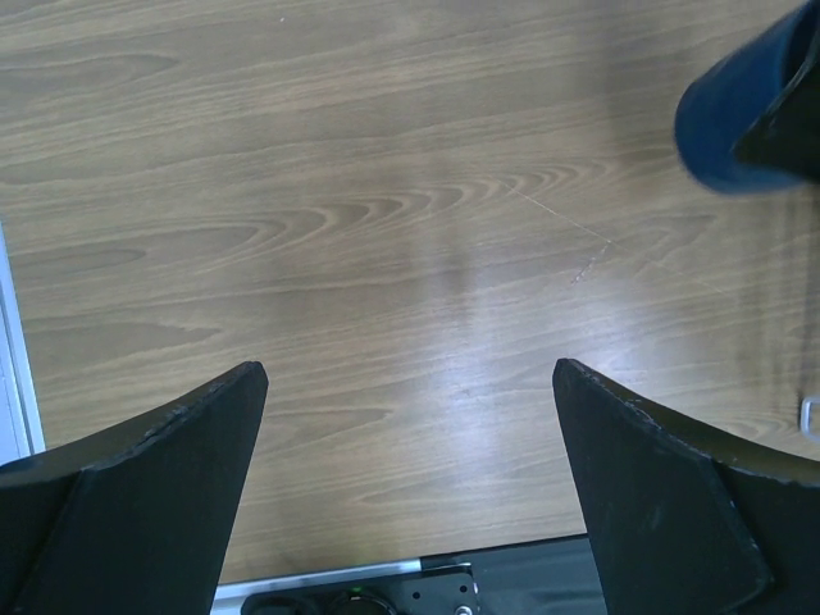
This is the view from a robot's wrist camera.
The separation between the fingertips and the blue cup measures 0.238 meters.
